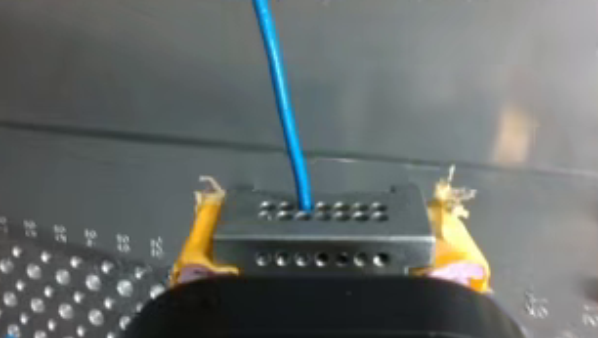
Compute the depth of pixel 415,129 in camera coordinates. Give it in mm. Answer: 235
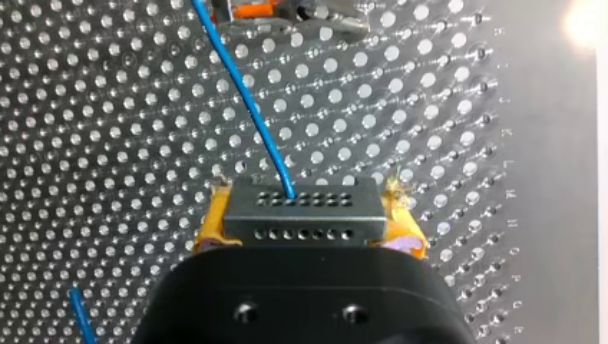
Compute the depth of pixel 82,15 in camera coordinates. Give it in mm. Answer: 324
